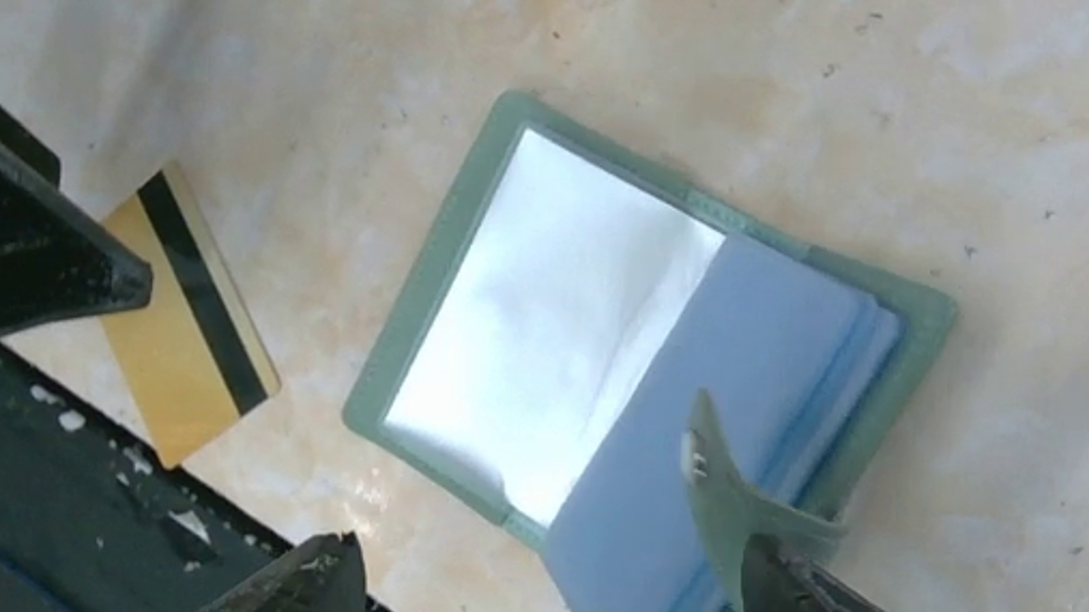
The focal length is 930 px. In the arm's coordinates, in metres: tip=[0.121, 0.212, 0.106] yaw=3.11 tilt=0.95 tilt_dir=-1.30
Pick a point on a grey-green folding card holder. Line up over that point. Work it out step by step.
Grey-green folding card holder: at (862, 275)
Where the gripper would land: (680, 514)
Offset right in the picture ≈ 0.041 m
Offset up in the picture ≈ 0.058 m
Picture right, in the arm's axes = (cos(yaw), sin(yaw)) = (cos(3.11), sin(3.11)) = (-1.000, 0.032)
Picture up, in the arm's axes = (-sin(yaw), cos(yaw)) = (-0.032, -1.000)
Move = offset right × picture right + offset up × picture up = 0.041 × (-1.000, 0.032) + 0.058 × (-0.032, -1.000) = (-0.043, -0.057) m
New position = tip + move = (0.121, 0.212) + (-0.043, -0.057) = (0.078, 0.155) m
Distance to move = √((-0.043)² + (-0.057)²) = 0.071 m
Lined up already (within 0.02 m)? 0.071 ≥ 0.02, so no
